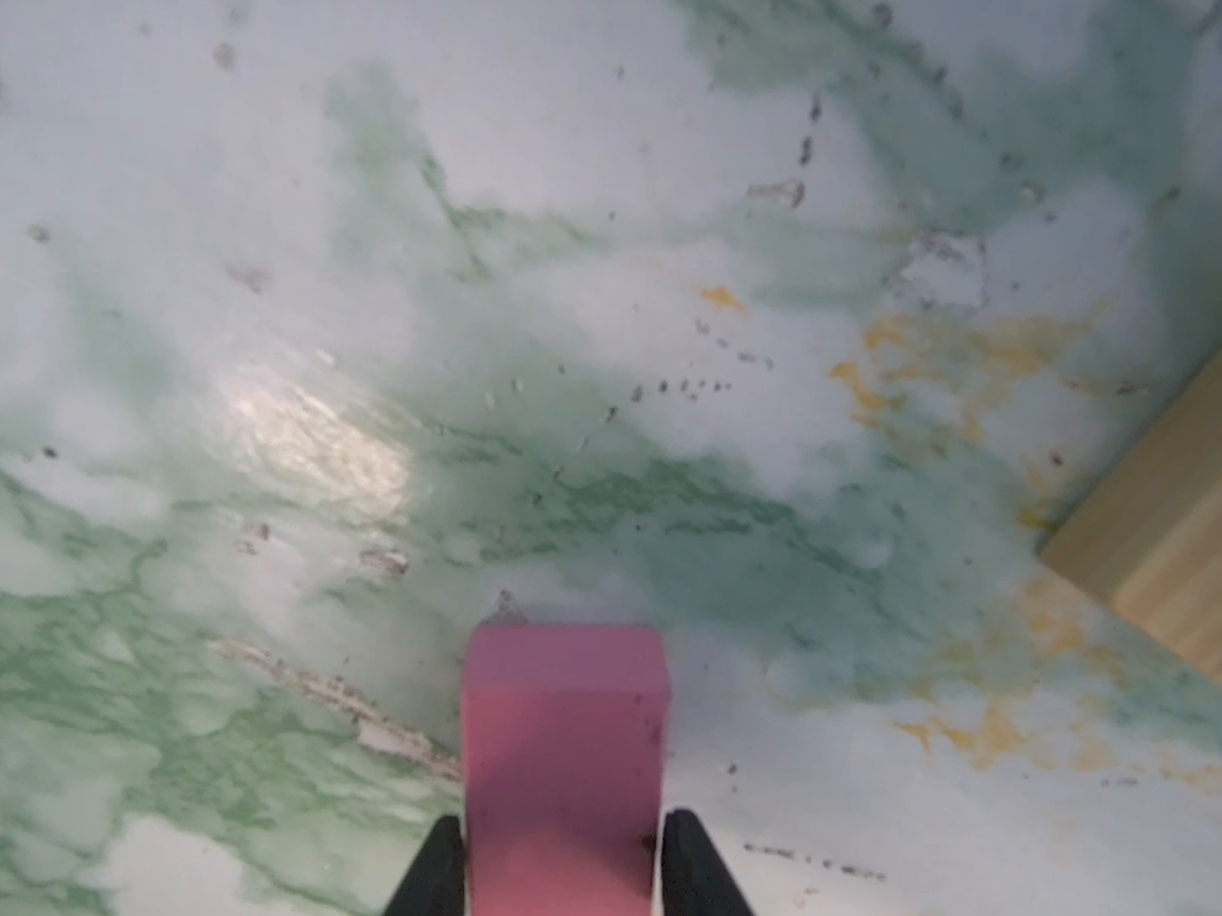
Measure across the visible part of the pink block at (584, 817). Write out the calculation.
Physical size ≈ 2.7 cm
Opposite edges: (466, 816), (658, 819)
Size in pixels = √((658 − 466)² + (819 − 816)²) = 192 px
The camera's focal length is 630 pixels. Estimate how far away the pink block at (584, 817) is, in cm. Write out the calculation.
Distance = focal length × physical size / size in pixels = 630 × 2.7 / 192 = 8.9 cm
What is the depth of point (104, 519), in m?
0.09
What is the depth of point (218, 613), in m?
0.10
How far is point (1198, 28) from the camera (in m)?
0.07
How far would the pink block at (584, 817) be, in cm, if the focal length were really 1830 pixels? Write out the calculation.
Distance = focal length × physical size / size in pixels = 1830 × 2.7 / 192 = 25.7 cm
